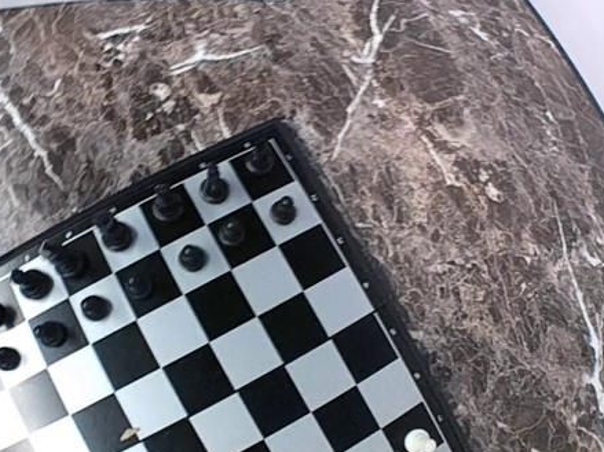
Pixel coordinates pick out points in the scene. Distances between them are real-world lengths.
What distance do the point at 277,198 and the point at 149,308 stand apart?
0.337 feet

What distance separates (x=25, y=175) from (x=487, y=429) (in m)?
0.366

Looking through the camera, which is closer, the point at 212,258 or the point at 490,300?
the point at 212,258

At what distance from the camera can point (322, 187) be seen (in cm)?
30.2

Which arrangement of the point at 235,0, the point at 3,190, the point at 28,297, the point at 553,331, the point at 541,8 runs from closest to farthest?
the point at 28,297
the point at 3,190
the point at 553,331
the point at 235,0
the point at 541,8

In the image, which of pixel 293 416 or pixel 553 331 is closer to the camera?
pixel 293 416

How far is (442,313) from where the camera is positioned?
306 mm

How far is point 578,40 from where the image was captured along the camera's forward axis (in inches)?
16.09

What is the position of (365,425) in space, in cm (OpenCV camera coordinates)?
(3.9, 11.7, 26.1)

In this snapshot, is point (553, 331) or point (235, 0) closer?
point (553, 331)

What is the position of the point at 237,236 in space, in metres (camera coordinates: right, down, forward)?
(-0.038, 0.006, 0.275)

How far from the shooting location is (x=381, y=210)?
0.321 metres

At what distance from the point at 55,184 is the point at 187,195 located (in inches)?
3.82

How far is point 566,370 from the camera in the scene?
310mm

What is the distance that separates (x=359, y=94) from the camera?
34.6cm

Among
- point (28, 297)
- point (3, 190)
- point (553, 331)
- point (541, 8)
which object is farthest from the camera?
point (541, 8)

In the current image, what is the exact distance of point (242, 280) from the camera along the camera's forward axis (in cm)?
27.4

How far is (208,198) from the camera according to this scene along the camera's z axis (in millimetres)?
280

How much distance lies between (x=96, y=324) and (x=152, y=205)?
8.0 centimetres

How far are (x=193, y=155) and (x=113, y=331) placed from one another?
0.120 m

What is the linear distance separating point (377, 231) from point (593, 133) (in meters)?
0.250

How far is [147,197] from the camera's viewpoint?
0.281 meters

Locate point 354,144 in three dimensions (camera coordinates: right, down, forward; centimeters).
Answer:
(3.7, -5.8, 33.2)
